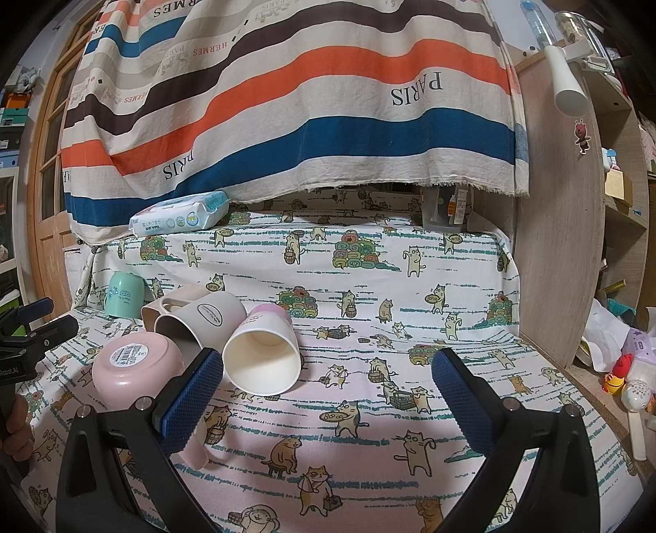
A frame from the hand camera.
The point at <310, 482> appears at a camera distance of 14.1 cm.
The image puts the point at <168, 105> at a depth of 36.8 cm.
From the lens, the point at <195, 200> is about 41.0 cm away.
